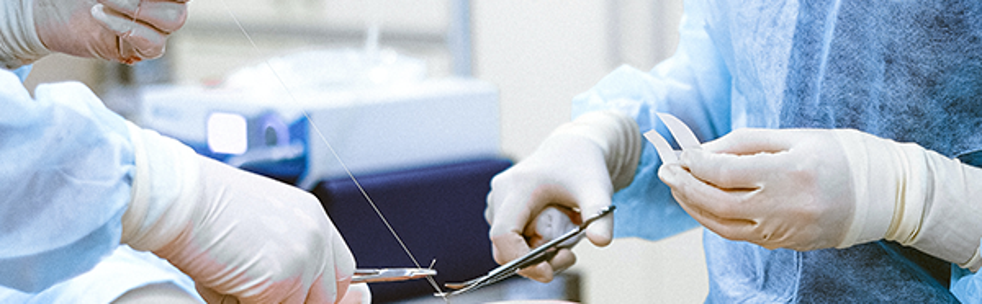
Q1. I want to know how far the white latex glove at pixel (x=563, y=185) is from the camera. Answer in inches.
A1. 25.4 inches

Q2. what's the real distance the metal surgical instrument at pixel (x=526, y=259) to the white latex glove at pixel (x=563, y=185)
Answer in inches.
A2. 4.0 inches

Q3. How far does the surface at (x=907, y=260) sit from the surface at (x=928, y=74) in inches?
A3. 4.9 inches

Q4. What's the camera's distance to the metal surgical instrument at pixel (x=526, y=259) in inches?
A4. 22.1 inches

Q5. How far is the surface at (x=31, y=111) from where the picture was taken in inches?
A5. 15.5 inches

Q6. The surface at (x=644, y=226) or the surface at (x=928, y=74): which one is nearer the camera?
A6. the surface at (x=928, y=74)

